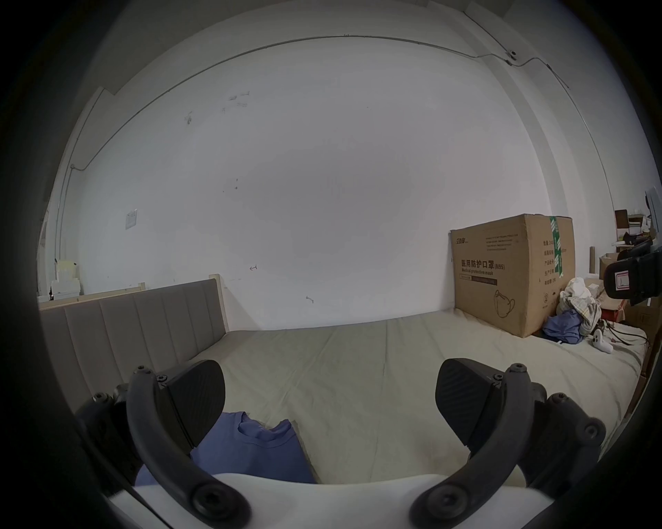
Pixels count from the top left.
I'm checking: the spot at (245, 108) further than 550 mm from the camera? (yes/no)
Yes
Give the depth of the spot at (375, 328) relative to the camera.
Around 98.2 cm.
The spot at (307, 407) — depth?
43.2 cm or so.
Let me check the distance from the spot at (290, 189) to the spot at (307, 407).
110.6 cm or so.
